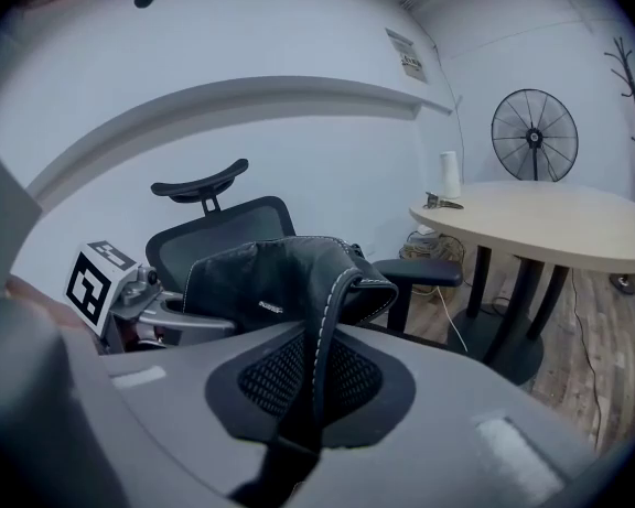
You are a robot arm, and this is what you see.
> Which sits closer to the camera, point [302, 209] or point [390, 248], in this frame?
point [302, 209]
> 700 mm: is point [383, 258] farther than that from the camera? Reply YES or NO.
YES
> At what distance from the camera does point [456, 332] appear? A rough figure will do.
approx. 717 mm
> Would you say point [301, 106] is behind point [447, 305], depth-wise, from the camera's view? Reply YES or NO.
NO
